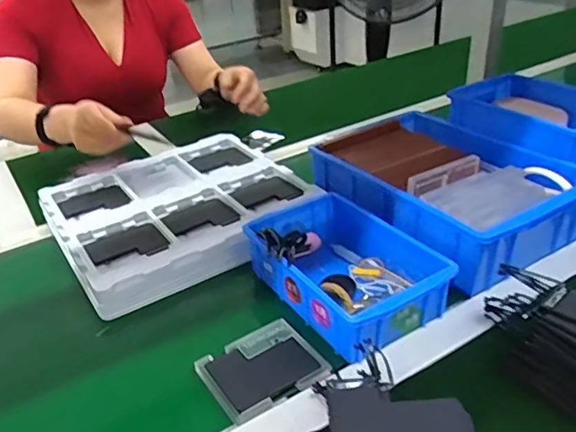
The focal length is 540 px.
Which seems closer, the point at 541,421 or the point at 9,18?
the point at 541,421

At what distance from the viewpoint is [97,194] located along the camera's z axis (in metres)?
0.74

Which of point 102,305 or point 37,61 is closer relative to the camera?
point 102,305

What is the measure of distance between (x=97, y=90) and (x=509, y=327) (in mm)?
911

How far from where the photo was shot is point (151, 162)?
0.82 metres

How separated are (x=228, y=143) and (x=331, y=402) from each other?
543 mm

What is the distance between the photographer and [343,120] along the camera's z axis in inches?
43.57

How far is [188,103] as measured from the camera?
4.265ft

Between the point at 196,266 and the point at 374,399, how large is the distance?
0.911 feet

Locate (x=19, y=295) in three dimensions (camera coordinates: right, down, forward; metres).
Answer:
(-0.320, 0.096, 0.620)

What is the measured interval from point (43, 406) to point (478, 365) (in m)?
0.43

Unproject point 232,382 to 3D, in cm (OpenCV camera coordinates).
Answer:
(-5.1, 15.1, 49.0)

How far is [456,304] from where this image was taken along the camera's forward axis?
584mm

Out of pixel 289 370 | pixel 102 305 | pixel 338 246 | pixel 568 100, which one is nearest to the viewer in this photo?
pixel 289 370

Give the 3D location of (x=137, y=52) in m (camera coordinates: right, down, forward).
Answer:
(-0.316, -0.343, 1.092)

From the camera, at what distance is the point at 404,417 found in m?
0.38

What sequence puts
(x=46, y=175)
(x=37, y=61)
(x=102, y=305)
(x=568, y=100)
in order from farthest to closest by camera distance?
(x=37, y=61) → (x=46, y=175) → (x=568, y=100) → (x=102, y=305)

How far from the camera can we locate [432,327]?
558mm

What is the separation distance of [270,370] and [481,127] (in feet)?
1.52

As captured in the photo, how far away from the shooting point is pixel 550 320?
45.9cm

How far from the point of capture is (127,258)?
0.61 metres

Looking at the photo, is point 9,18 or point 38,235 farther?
point 9,18

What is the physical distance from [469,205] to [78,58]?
81.6 centimetres
